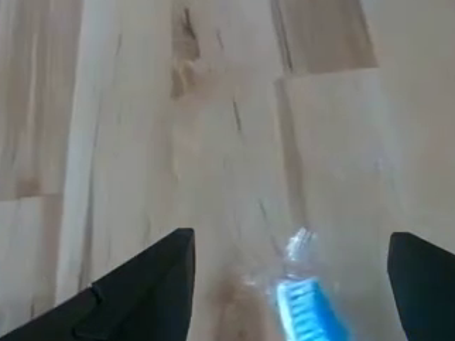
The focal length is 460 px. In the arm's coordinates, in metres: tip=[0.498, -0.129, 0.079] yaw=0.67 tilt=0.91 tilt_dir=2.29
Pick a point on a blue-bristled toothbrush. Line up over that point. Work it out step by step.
Blue-bristled toothbrush: at (317, 336)
Going straight down, the gripper lands at: (291, 310)
Error right in the image ≈ 0.007 m
Error up in the image ≈ -0.008 m
Image right, in the arm's axes = (cos(yaw), sin(yaw)) = (cos(0.67), sin(0.67)) = (0.784, 0.621)
Image up, in the arm's axes = (-sin(yaw), cos(yaw)) = (-0.621, 0.784)
Move = error right × image right + error up × image up = 0.007 × (0.784, 0.621) + (-0.008) × (-0.621, 0.784) = (0.010, -0.002) m
Target = tip + move = (0.498, -0.129) + (0.010, -0.002) = (0.508, -0.131) m
Distance to move = √(0.010² + (-0.002)²) = 0.010 m
Lined up to begin with (within 0.02 m)? 0.010 < 0.02, so yes
